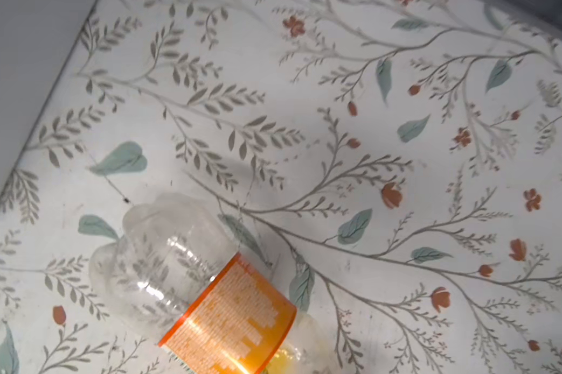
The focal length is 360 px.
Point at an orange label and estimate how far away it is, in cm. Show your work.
Pixel: (226, 335)
Edges: (194, 371), (273, 287)
Apparent size = √((273 - 194)² + (371 - 287)²) = 115 px
True size ≈ 5.0 cm
Distance from the camera = focal length × true size / apparent size = 360 × 5.0 / 115 = 15.7 cm
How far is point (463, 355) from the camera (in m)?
0.25
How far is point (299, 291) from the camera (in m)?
0.23
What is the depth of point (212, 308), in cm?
15.9
